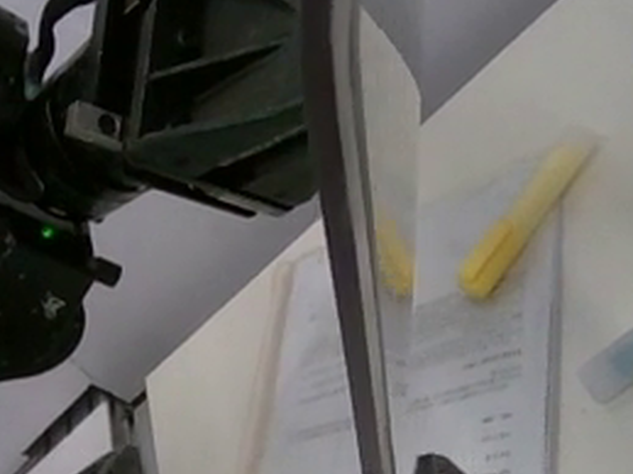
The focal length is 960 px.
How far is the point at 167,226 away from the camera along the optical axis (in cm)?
76.1

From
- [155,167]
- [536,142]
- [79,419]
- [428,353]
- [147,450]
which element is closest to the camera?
[155,167]

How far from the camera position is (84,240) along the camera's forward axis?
0.386 meters

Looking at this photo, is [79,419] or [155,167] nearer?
[155,167]

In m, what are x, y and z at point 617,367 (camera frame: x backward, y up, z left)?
(-0.479, -0.066, -0.152)

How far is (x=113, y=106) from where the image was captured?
295 millimetres

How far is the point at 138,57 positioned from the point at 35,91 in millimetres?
78

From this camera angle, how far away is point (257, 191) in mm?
301

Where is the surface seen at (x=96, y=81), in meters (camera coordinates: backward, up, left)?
(-0.293, 0.045, 0.065)

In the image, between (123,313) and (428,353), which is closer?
(428,353)

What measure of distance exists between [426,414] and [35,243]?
0.881 ft

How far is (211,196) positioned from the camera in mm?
306

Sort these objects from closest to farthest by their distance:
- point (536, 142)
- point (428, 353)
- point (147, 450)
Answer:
point (428, 353) < point (536, 142) < point (147, 450)

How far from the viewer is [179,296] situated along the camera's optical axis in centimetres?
80.0

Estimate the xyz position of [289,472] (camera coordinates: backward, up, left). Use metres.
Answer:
(-0.605, -0.152, 0.017)

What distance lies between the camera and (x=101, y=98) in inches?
11.55

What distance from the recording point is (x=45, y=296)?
377 mm

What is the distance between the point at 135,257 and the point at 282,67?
0.528 meters

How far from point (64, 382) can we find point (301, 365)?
265 mm

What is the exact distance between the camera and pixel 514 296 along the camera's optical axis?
0.557m

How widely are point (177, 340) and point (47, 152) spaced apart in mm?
486

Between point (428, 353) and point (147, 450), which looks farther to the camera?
point (147, 450)

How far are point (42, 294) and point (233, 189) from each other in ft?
0.387
